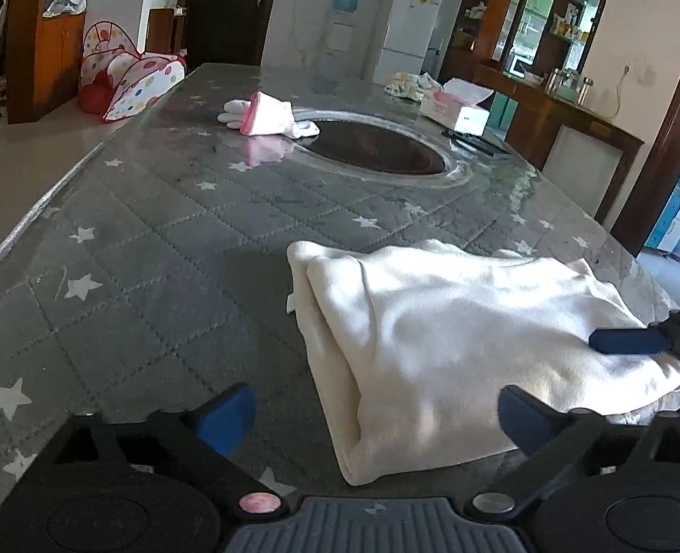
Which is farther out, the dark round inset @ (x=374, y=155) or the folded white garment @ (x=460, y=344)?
The dark round inset.
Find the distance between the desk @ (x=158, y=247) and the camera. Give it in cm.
26.5 cm.
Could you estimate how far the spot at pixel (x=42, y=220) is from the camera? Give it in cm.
26.5 cm.
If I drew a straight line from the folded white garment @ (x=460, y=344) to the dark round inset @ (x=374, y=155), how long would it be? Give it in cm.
36.5 cm.
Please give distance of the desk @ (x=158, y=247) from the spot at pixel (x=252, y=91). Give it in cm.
55.0 cm.
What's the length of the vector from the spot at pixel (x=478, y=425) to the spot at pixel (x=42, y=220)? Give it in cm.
35.0 cm.
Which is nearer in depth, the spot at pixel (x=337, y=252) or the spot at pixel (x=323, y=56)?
The spot at pixel (x=337, y=252).
